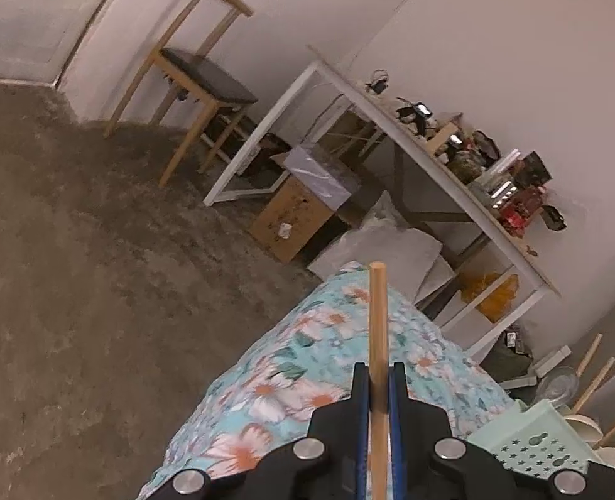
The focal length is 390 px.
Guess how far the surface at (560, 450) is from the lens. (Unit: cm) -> 34 centimetres
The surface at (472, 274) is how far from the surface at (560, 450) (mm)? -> 1919 millimetres
